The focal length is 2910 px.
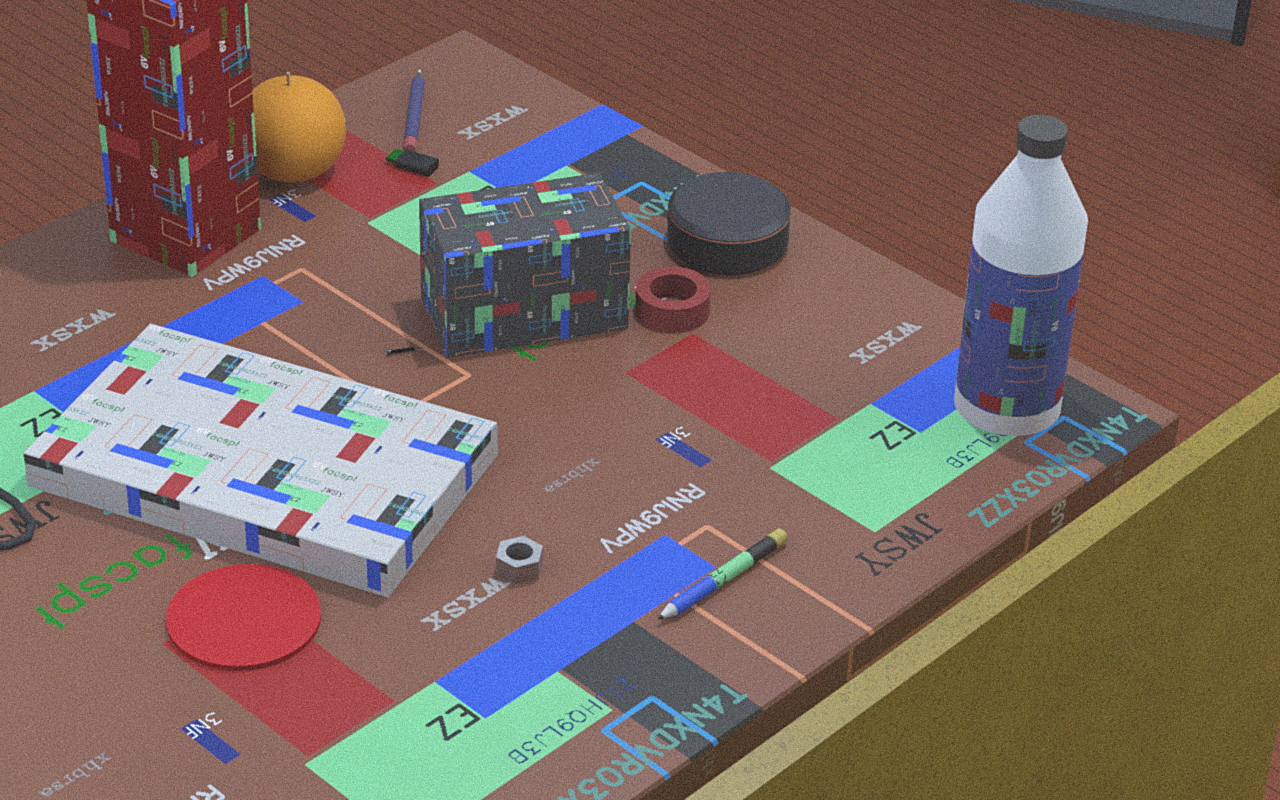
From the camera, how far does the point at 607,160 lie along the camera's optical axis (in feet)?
6.945

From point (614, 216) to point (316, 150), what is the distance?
25.5cm

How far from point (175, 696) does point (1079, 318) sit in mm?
1739

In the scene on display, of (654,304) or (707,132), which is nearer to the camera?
(654,304)

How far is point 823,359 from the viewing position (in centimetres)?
192.8

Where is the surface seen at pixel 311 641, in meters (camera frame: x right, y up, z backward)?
(-0.191, -0.140, -1.693)

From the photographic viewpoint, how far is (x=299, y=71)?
11.735ft

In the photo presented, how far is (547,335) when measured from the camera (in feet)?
6.337

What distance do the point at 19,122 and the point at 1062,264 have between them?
1.963m

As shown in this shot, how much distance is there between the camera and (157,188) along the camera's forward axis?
1957mm

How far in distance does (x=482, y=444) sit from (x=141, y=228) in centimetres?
33.7

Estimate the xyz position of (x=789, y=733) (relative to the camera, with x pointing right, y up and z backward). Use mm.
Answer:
(76, -171, -1490)

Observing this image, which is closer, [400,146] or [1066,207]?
[1066,207]

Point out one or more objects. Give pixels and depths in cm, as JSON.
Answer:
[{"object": "box", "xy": [524, 264], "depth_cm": 189.1}]

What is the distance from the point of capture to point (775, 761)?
1473mm

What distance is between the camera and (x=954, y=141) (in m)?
3.488

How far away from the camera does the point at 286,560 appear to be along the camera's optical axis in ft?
5.716

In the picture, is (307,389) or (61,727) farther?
(307,389)
